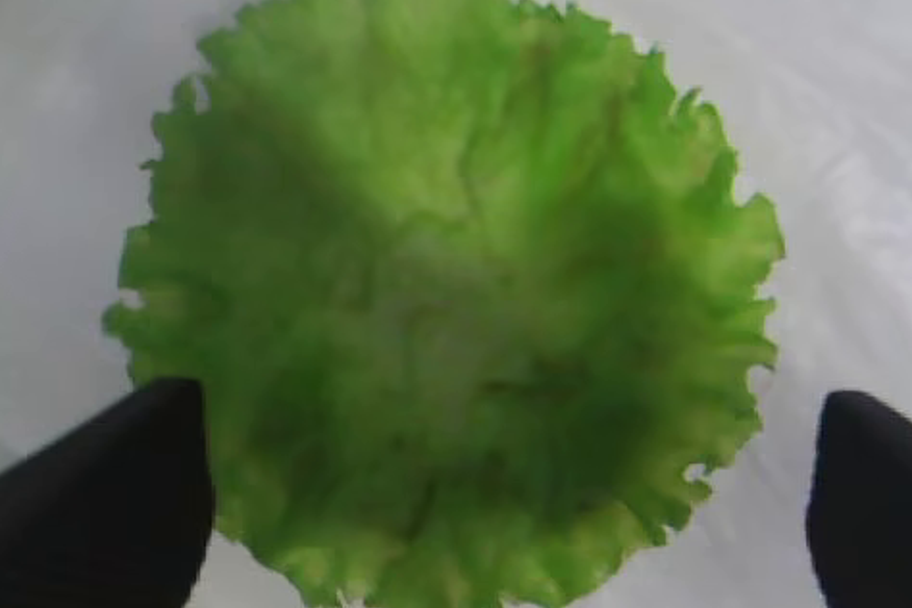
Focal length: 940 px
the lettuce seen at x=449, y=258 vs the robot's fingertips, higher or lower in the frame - higher
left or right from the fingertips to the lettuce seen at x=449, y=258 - left
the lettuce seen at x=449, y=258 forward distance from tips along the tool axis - 5 cm
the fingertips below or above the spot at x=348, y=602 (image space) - above
